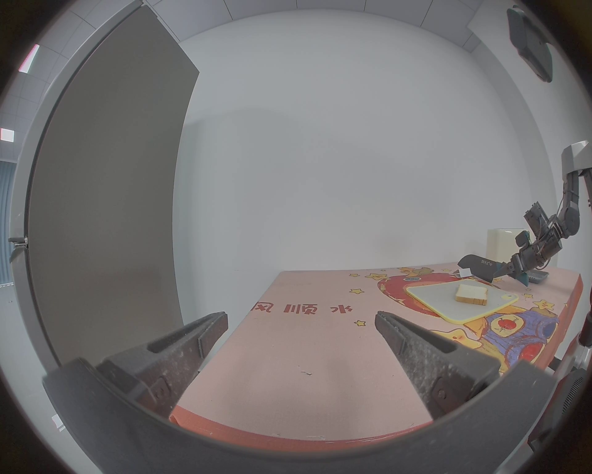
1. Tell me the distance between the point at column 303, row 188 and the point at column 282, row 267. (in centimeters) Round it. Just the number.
33
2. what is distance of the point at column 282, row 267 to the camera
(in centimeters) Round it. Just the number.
64
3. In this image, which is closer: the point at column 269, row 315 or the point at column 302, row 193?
point at column 269, row 315
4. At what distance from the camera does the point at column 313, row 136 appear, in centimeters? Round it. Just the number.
62
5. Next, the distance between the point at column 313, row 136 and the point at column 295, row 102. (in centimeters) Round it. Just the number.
22
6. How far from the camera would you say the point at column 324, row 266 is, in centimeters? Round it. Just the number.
63
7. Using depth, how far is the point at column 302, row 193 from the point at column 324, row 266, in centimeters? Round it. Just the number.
30
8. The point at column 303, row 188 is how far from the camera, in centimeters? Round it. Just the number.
63
